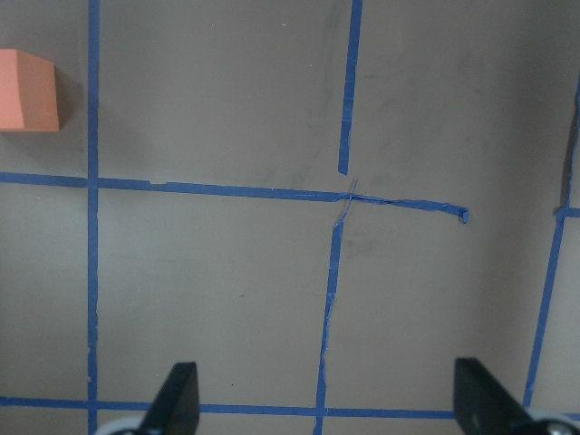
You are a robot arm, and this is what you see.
L/R offset to the orange block from the tips?
Answer:
Left by 23.6 cm
How much approach distance remains between the fingertips and the orange block?
Answer:
20.7 cm
Up or down from the gripper's aim in the wrist cam: how far to the orange block?
Answer:
Up by 15.7 cm
